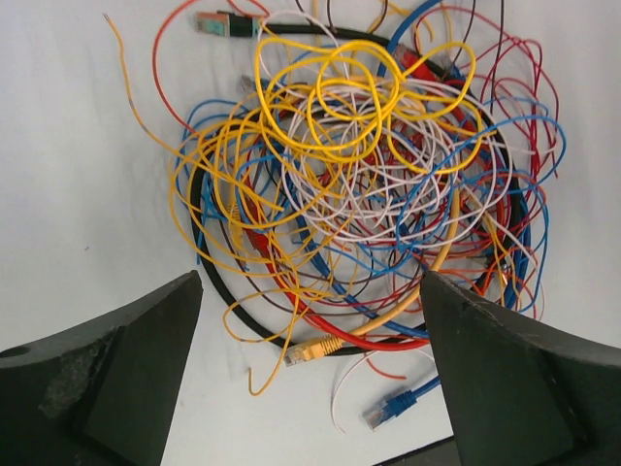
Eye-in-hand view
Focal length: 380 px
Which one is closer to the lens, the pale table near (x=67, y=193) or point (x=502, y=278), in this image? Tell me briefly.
Pretty sure it's the pale table near (x=67, y=193).
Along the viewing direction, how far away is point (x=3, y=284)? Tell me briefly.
9.2 inches from the camera.
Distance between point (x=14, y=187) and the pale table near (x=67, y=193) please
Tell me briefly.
About 1.2 inches.
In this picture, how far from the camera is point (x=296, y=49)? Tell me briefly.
I'd estimate 10.9 inches.
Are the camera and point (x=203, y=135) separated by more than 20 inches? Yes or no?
No.
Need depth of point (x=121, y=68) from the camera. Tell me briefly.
Somewhere near 9.7 inches.
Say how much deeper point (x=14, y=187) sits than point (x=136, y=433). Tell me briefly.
5.4 inches more distance.
